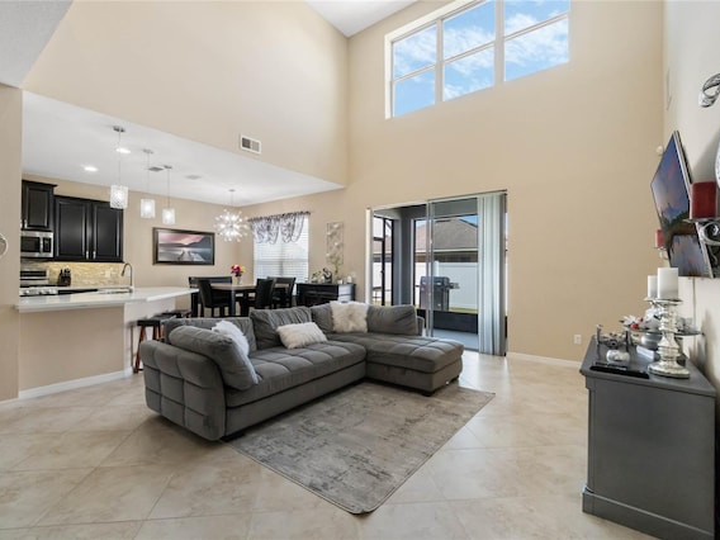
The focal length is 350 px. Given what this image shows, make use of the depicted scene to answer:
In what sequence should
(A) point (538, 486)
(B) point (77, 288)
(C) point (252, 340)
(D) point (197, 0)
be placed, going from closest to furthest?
1. (A) point (538, 486)
2. (C) point (252, 340)
3. (D) point (197, 0)
4. (B) point (77, 288)

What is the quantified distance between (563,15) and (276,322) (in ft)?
17.8

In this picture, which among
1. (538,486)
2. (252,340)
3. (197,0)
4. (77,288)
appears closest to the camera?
(538,486)

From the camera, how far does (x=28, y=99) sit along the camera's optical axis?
3.10 meters

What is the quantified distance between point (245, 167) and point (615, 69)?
16.5ft

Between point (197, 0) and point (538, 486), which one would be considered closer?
point (538, 486)

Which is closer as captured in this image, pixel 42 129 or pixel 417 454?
pixel 417 454

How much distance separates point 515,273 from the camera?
4945 mm

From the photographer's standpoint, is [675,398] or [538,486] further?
[538,486]

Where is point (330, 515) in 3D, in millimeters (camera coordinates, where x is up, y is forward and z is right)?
(-1253, 1761, -156)

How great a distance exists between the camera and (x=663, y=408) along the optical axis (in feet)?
5.55

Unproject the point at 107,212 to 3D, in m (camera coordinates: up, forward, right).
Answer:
(1.08, 6.29, -4.77)

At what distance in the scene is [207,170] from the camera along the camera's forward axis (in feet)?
18.1

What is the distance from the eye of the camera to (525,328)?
4.86 meters

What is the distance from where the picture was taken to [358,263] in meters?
6.54

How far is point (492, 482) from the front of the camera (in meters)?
2.09

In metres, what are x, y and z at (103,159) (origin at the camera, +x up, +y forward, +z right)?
(1.61, 4.85, -3.73)

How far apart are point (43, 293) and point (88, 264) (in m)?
1.31

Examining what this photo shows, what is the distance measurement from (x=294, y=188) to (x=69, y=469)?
5.49 meters

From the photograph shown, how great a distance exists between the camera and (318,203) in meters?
7.11

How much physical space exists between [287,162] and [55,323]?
3.65 m

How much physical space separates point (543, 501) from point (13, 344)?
4315 millimetres

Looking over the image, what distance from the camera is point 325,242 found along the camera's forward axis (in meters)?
7.00
